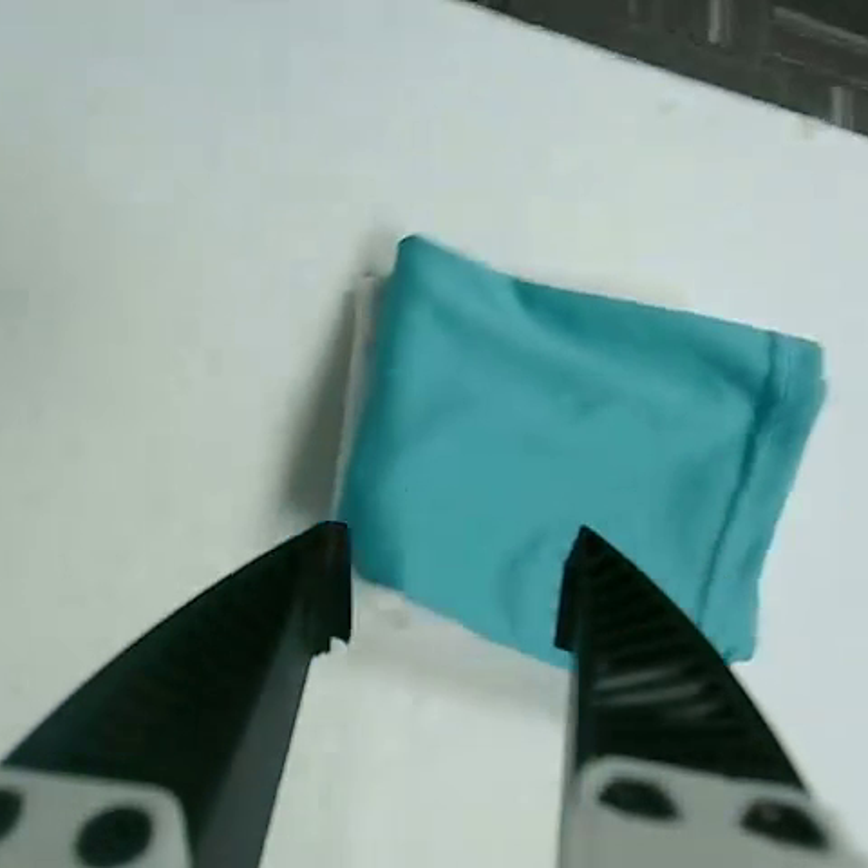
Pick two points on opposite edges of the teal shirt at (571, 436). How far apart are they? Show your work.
Actual size ≈ 14.1 cm
Edges: (515, 648), (609, 297)
Size in pixels = √((609 - 515)² + (648 - 297)²) = 363 px
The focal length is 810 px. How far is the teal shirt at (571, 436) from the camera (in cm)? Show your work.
Depth = focal length · actual size / size in pixels = 810 · 14.1 / 363 = 31.5 cm
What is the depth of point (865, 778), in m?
0.354
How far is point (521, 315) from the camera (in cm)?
31.9
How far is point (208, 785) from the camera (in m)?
0.081
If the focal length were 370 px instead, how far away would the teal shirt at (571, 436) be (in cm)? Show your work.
Depth = focal length · actual size / size in pixels = 370 · 14.1 / 363 = 14.4 cm
